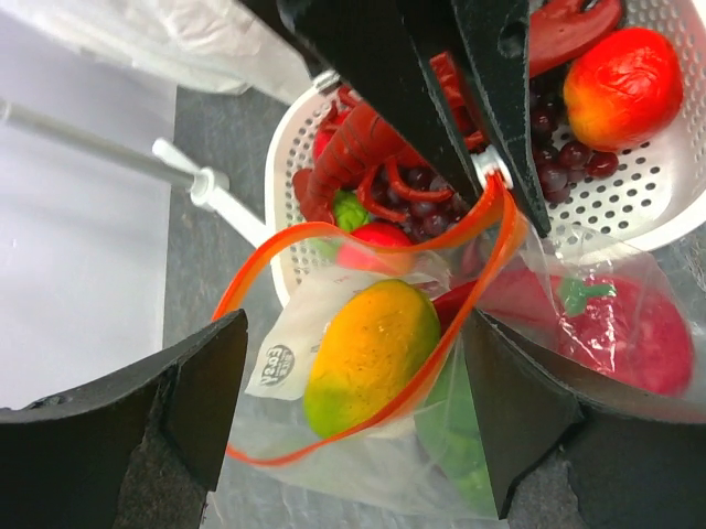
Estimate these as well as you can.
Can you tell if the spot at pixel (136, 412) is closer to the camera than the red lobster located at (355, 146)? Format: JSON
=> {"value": true}
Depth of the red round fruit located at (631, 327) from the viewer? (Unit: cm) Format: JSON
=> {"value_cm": 19.2}
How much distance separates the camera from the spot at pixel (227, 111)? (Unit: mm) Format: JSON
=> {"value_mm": 656}
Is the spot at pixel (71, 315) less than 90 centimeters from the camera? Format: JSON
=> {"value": true}
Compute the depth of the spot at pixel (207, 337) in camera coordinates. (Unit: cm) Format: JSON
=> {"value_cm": 11.3}
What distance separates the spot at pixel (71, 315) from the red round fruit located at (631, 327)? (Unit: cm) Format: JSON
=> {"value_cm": 65.1}
